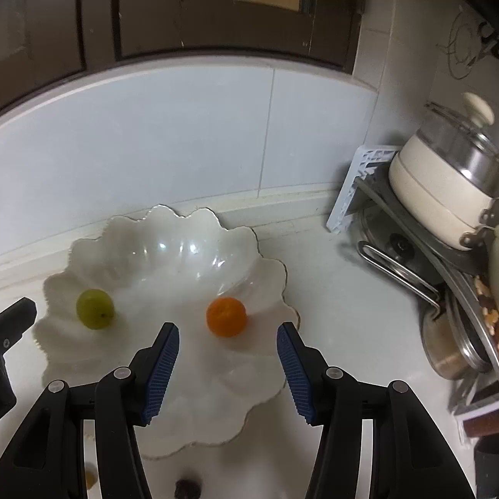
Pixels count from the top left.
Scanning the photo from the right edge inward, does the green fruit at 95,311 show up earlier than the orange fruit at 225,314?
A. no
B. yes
A. no
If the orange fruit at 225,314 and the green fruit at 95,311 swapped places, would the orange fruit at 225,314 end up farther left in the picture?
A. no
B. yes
B. yes
